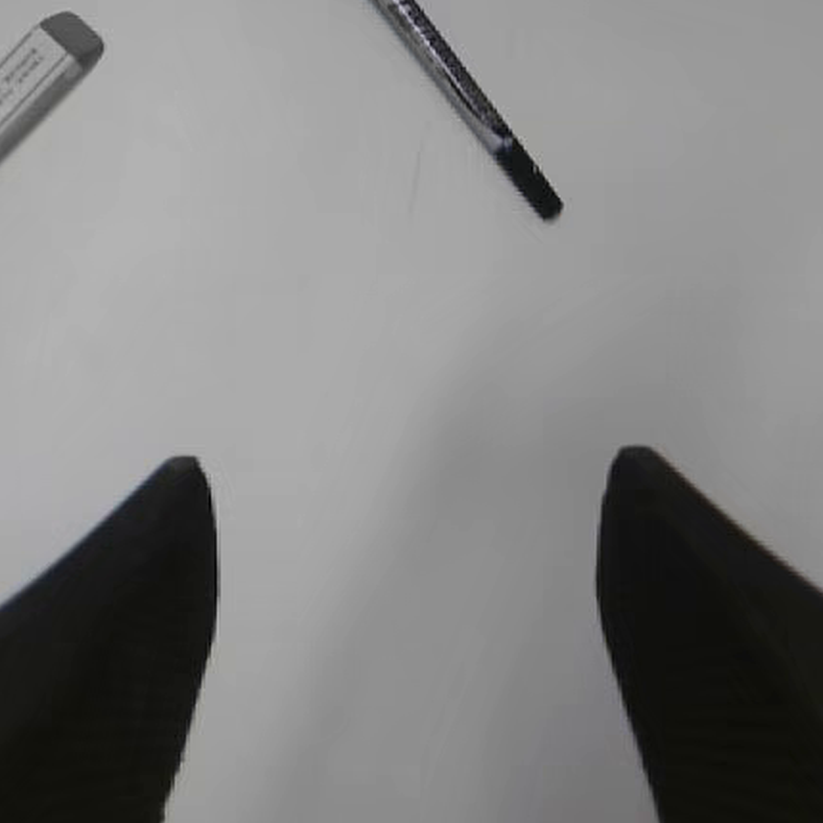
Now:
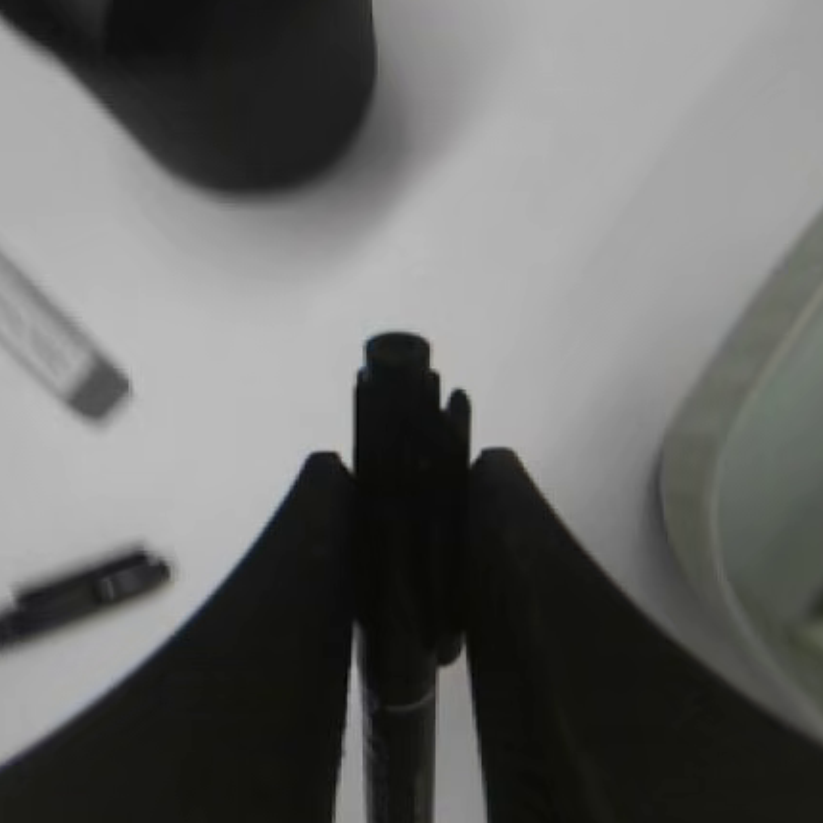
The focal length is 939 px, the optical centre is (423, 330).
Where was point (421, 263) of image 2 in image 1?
out of view
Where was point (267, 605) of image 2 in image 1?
on the gripper
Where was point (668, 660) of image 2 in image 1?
on the gripper
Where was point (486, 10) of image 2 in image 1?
out of view
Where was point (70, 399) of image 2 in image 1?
out of view
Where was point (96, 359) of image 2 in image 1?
out of view
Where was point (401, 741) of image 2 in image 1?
moved
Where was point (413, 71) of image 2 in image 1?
out of view
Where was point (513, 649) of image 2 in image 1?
on the gripper
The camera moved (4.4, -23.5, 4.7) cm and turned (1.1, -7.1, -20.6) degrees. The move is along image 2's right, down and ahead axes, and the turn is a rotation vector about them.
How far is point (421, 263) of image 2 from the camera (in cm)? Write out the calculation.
In image 1: out of view, so can't triangulate
Depth by eye ~ 25.6 cm
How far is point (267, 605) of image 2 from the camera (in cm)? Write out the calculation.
In image 1: it moves with the camera, so can't triangulate
Depth by eye ~ 8.3 cm
